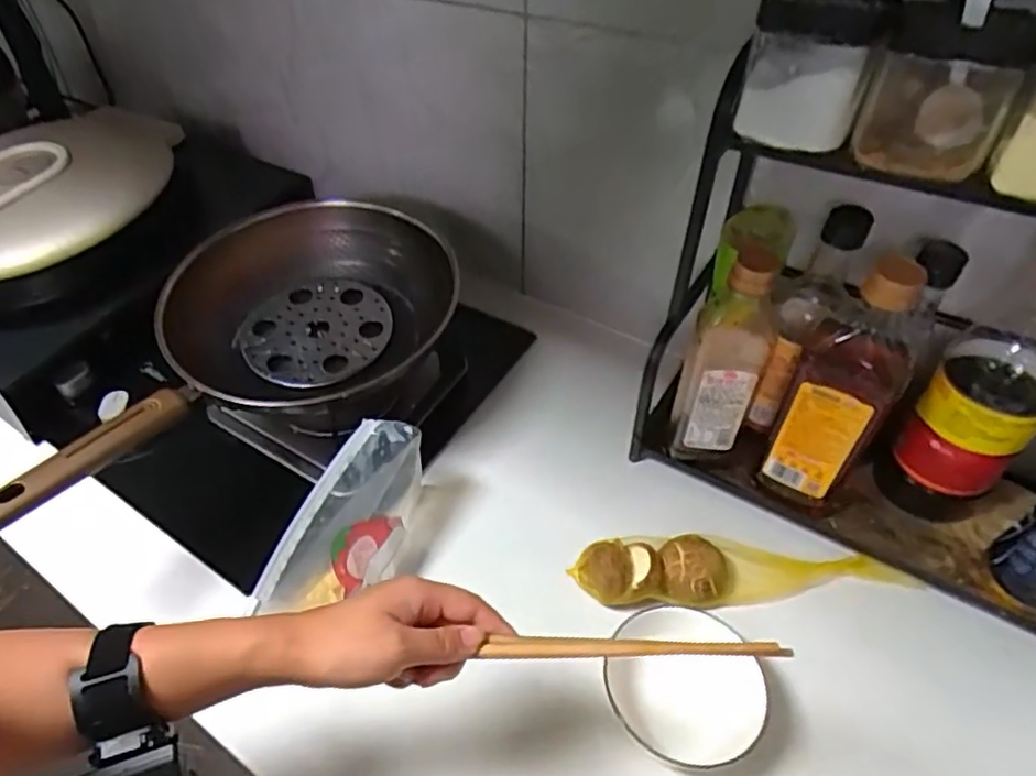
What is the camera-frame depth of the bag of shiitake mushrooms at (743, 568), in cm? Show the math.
Opposite edges: (566, 572), (903, 572)
Physical span parallel to the image plane ≈ 29.7 cm
Apparent span = 903 - 566 = 337 px
Focal length ≈ 690 px
Depth = focal length × physical span / apparent span = 690 × 29.7 / 337 = 60.8 cm
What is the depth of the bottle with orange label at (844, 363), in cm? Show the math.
Opposite edges: (918, 264), (781, 493)
Physical span parallel to the image plane ≈ 22.3 cm
Apparent span = √((918 - 781)² + (493 - 264)²) = 267 px
Depth = focal length × physical span / apparent span = 690 × 22.3 / 267 = 57.6 cm
